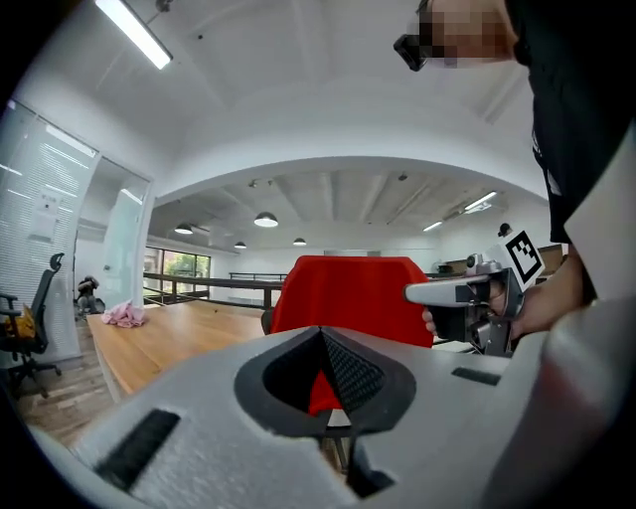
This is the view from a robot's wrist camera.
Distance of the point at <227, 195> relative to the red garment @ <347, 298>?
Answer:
about 5.2 meters
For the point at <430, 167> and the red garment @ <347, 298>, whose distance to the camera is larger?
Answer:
the point at <430, 167>
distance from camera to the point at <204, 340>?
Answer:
about 0.5 meters
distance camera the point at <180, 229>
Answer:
about 3.5 meters
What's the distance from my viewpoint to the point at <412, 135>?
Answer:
about 1.3 meters
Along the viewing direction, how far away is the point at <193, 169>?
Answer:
about 1.6 meters
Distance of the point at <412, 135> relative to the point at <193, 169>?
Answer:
about 2.8 meters
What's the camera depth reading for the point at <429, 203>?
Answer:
about 4.6 meters
